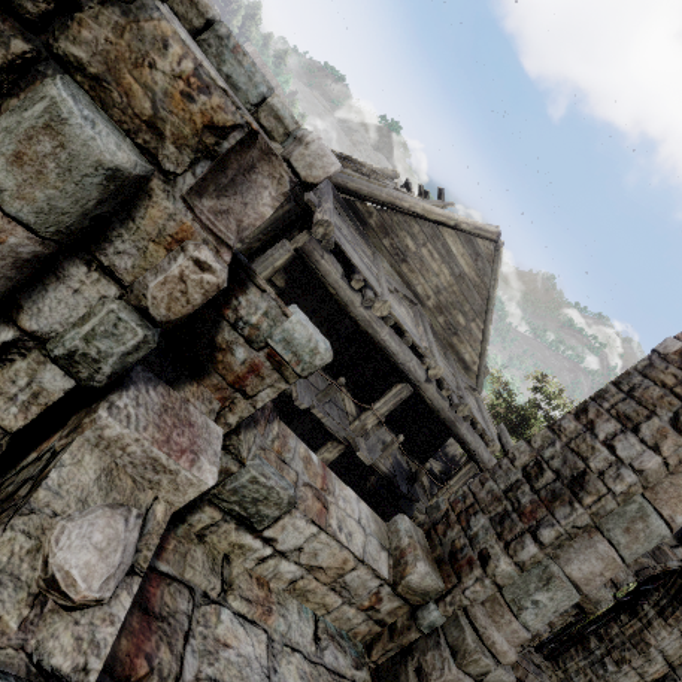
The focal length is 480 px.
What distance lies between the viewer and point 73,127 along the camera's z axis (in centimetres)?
192

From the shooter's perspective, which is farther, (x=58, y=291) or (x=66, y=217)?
(x=58, y=291)

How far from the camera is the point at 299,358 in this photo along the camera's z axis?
363 centimetres

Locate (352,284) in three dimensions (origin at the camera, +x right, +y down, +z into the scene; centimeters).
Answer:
(30, -120, 1011)

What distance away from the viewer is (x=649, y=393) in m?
5.47

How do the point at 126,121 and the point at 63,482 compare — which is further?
the point at 63,482

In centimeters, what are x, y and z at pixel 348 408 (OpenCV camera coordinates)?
(26, 174, 1246)

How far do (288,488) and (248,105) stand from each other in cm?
331

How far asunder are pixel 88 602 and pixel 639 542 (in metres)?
5.25

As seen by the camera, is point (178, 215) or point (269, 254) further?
point (269, 254)

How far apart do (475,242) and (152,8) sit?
1187cm

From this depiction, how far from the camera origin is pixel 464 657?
495 cm

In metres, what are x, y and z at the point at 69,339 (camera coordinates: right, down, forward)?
(-1.30, -0.01, 2.46)

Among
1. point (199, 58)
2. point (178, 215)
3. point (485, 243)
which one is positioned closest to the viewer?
point (199, 58)

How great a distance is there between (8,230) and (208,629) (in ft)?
10.9

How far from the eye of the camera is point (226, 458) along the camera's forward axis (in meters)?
4.26

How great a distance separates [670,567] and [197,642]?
6370 millimetres

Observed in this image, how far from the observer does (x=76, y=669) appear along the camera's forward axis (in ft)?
7.20

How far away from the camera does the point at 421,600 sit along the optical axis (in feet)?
17.8

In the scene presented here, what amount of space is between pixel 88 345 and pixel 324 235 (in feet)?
23.7

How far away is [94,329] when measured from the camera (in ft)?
8.03

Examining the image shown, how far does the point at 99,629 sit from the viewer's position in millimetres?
2340

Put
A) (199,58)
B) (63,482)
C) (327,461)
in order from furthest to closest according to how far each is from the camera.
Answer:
(327,461) > (63,482) > (199,58)
